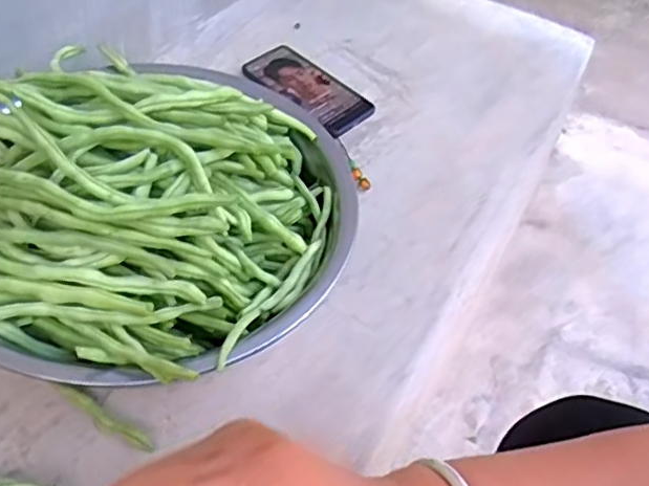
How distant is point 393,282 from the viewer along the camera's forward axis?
624 mm

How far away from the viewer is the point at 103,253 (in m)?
0.427

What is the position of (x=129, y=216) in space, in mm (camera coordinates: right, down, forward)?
(-128, -18, 413)

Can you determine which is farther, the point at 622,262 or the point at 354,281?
the point at 622,262

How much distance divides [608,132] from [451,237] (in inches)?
26.54

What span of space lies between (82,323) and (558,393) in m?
0.686

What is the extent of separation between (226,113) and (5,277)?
0.197m

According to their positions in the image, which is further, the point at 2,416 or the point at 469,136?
the point at 469,136

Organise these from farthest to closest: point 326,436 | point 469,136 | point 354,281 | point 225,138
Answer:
point 469,136, point 354,281, point 326,436, point 225,138

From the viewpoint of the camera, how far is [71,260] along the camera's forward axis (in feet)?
1.390

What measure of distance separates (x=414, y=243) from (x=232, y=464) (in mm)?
497

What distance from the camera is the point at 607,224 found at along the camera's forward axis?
1080mm

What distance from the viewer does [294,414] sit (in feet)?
1.723

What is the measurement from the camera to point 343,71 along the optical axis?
85.4 centimetres

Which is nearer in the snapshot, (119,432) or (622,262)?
(119,432)

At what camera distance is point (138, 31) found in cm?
70.1

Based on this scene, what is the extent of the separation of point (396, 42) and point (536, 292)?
42.2cm

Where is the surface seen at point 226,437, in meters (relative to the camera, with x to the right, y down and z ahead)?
(-0.031, 0.061, 0.198)

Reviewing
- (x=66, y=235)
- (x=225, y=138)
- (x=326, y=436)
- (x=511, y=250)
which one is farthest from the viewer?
(x=511, y=250)

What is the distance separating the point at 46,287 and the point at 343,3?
70.2 cm

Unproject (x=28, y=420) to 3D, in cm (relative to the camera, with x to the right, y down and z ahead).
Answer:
(-23.1, 13.9, 48.5)

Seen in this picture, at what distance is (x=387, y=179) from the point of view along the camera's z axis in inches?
28.29

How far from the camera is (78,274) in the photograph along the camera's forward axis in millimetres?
418
